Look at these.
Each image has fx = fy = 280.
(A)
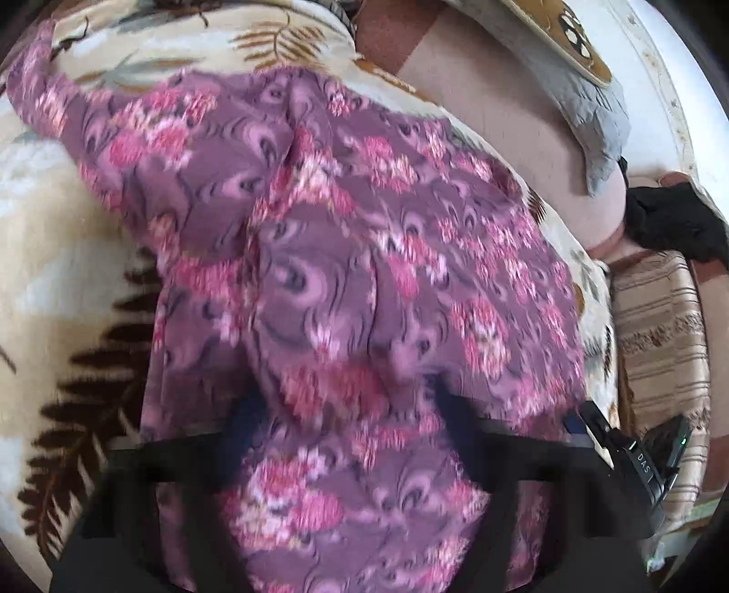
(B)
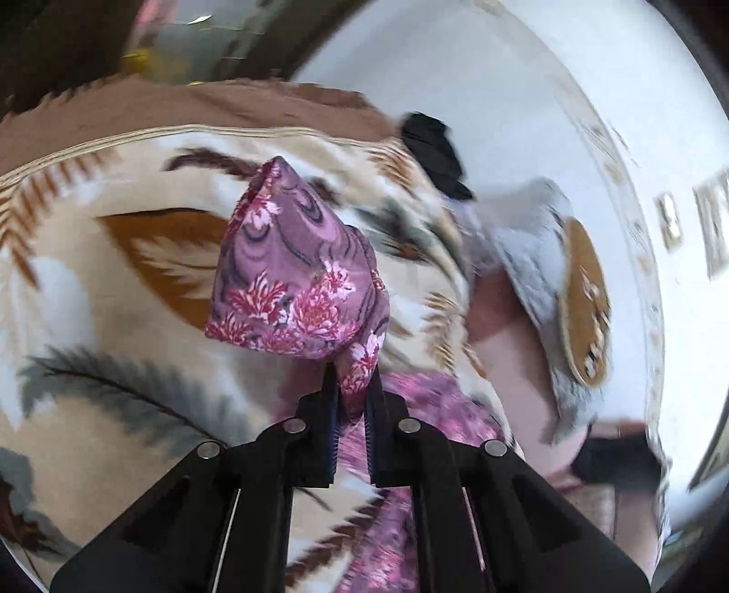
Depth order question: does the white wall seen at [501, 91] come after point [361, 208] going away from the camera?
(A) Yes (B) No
(A) Yes
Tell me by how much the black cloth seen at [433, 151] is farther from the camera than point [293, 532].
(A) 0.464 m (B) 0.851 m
(A) 0.464 m
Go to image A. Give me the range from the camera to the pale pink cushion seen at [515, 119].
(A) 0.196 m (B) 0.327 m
(B) 0.327 m
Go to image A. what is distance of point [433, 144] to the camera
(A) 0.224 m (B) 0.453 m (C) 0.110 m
(A) 0.224 m
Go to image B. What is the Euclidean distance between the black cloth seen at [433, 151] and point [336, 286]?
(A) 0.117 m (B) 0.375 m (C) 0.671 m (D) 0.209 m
(C) 0.671 m
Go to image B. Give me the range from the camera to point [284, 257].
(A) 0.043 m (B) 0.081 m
(B) 0.081 m
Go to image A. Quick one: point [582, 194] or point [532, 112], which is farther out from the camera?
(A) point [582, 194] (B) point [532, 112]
(A) point [582, 194]
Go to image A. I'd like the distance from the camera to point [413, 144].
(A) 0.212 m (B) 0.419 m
(A) 0.212 m
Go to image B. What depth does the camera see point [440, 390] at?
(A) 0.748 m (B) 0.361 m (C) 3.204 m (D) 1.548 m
(B) 0.361 m
